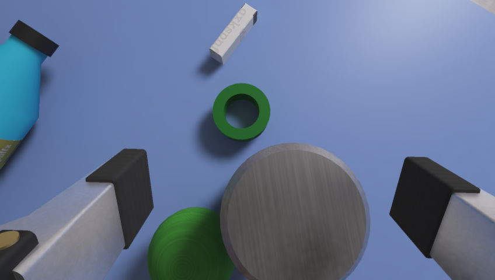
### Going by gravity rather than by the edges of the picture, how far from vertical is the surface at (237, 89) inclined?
90°

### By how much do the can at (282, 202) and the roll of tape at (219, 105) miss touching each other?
18 millimeters

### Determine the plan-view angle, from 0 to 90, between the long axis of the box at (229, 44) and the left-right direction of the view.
54°

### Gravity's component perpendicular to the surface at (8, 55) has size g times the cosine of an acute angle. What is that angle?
35°

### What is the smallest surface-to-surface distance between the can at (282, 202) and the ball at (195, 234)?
6 millimeters

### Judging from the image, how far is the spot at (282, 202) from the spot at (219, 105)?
124 millimeters

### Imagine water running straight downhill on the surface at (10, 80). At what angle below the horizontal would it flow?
60°

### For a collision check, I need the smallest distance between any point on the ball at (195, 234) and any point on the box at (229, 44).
135 millimeters

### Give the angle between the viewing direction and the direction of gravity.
7°

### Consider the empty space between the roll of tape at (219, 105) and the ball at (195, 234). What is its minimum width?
63 millimeters

